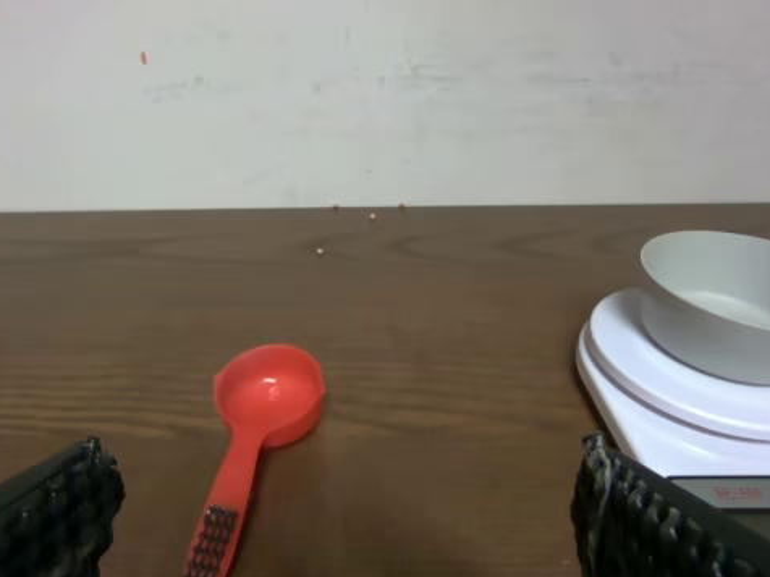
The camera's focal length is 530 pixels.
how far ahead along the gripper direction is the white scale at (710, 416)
0.151 m.

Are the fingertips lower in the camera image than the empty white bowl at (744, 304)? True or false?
True.

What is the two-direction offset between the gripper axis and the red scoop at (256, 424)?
In the tool frame, pointing the fingers straight at the red scoop at (256, 424) calls for a shift of 0.056 m to the left and 0.133 m down.

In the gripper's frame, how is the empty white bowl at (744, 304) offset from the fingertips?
Measured from the fingertips in the end effector's frame, the empty white bowl at (744, 304) lies 0.267 m to the right, 0.091 m down and 0.243 m forward.

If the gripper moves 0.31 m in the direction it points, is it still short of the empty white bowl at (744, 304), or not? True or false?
False.

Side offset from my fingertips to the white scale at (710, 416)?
For the white scale at (710, 416): 0.193 m to the right.

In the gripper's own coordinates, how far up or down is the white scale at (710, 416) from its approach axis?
The gripper's vertical error to the white scale at (710, 416), expressed in its own frame, is 0.110 m down.

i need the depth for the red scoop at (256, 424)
Looks like 0.308 m.

